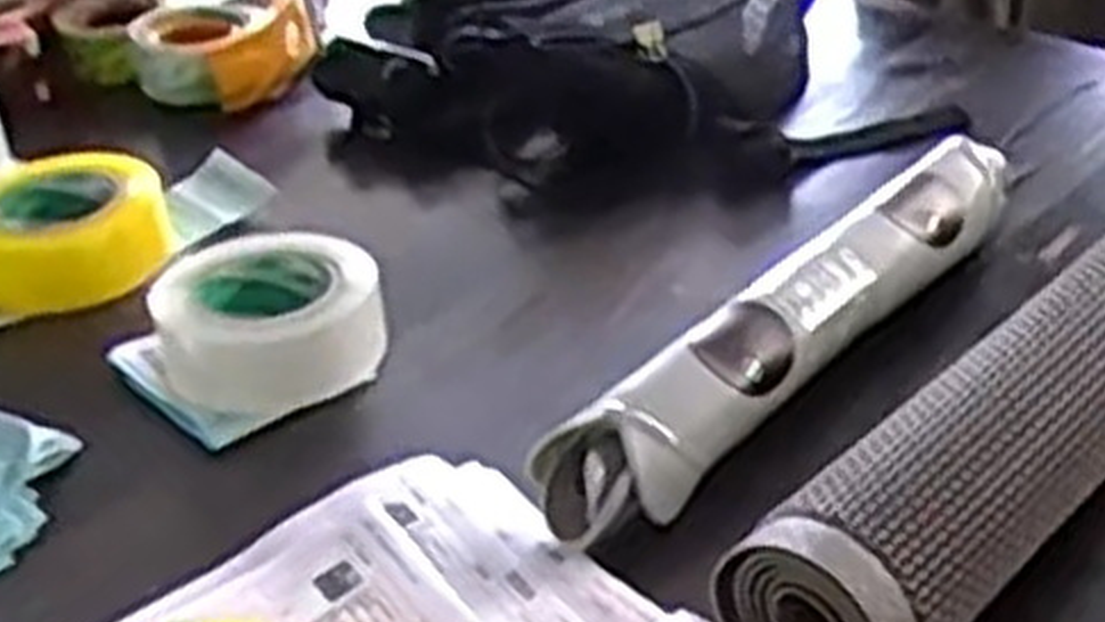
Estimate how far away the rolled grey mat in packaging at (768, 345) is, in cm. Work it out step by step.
Opposite edges: (546, 524), (1010, 177)
Actual span ≈ 30.4 cm
Span in pixels = √((1010 − 546)² + (524 − 177)²) = 579 px
Focal length ≈ 1700 px
Depth = focal length × actual span ÷ span in pixels = 1700 × 30.4 ÷ 579 = 89.3 cm
